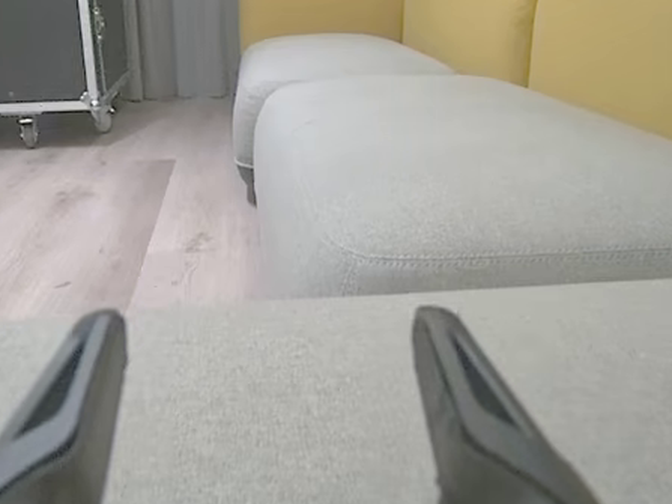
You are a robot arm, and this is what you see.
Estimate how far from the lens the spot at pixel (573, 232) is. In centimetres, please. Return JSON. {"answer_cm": 71.5}
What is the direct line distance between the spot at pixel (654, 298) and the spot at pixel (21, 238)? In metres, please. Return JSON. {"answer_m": 1.533}
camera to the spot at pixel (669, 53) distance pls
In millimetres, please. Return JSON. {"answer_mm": 1189}
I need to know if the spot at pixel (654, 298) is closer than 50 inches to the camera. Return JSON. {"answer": true}
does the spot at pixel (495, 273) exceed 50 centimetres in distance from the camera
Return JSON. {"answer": true}
